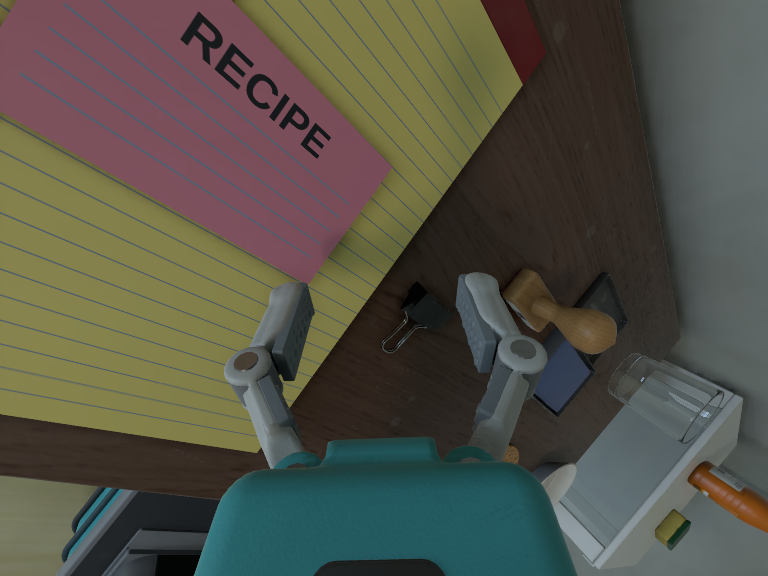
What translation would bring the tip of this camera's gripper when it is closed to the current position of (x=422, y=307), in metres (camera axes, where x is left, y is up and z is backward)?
(-0.025, -0.007, -0.088)

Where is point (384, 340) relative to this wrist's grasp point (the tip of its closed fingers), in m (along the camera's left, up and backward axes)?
(0.000, -0.031, -0.101)

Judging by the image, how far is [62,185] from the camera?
11.4 cm

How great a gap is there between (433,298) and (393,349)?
5.0 centimetres

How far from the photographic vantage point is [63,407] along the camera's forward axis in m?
0.142

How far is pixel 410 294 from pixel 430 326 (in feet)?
0.101

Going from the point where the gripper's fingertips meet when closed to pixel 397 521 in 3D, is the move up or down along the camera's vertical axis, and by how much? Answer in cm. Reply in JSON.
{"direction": "down", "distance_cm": 3.0}

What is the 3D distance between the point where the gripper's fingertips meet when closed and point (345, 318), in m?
0.077

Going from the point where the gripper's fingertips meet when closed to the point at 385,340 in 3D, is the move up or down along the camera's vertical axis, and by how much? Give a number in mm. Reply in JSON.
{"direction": "down", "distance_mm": 31}

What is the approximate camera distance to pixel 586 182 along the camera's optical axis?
25.9 centimetres

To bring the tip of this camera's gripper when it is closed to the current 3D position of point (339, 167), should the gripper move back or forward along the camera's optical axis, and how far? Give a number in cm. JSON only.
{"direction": "forward", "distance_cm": 3.4}

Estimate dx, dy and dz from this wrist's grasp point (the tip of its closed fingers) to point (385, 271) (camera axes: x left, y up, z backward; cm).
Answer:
(-0.1, 1.5, -7.3)

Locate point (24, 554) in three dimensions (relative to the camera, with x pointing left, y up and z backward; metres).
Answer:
(1.095, -0.812, -0.973)

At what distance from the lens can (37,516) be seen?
3.107 feet

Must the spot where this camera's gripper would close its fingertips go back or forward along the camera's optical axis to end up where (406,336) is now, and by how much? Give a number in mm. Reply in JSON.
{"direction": "forward", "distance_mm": 106}

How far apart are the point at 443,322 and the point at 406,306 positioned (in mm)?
32

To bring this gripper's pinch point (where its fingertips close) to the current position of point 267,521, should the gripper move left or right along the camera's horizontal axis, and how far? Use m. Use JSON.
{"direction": "left", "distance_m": 0.018}

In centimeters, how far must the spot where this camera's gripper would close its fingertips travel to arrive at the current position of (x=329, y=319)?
7.6

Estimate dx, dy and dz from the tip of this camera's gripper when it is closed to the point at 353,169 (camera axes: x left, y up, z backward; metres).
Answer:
(0.015, 0.064, -0.037)

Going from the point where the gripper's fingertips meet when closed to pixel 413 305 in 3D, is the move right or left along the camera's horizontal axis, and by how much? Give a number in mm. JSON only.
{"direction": "right", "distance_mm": 19}
